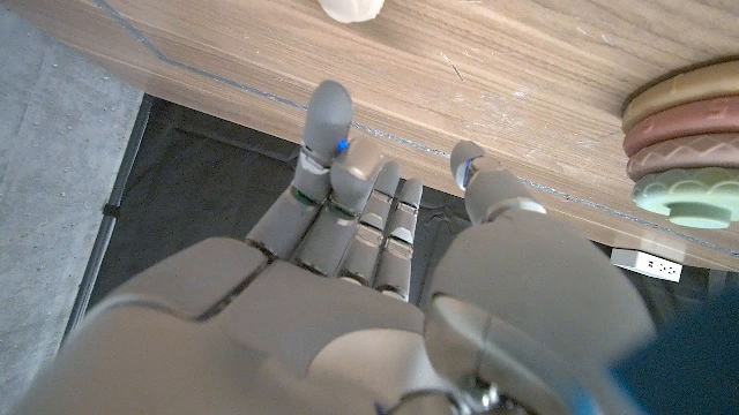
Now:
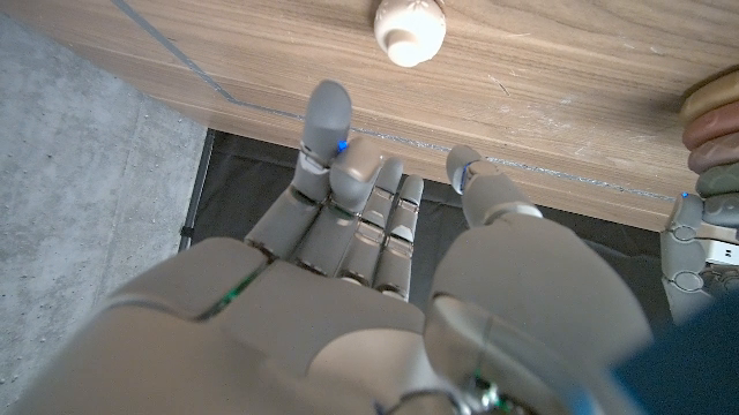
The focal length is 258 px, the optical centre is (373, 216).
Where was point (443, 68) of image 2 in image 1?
[393, 38]
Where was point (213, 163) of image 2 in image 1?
[148, 134]
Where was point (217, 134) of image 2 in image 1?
[156, 101]
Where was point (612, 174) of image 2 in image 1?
[560, 181]
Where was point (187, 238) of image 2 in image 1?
[111, 217]
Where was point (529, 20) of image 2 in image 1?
out of view
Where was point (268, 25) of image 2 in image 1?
out of view
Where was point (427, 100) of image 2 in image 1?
[380, 79]
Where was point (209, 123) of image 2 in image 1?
[146, 88]
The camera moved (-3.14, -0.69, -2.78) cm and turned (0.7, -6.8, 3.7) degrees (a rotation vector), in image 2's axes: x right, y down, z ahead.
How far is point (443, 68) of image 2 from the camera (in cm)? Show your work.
Match in image 1: (393, 38)
Lens distortion: small, but non-square pixels can throw off triangulation
Depth ≈ 23.0 cm
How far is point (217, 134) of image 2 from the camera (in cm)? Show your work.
Match in image 1: (156, 101)
Lens distortion: small, but non-square pixels can throw off triangulation
Depth ≈ 70.1 cm
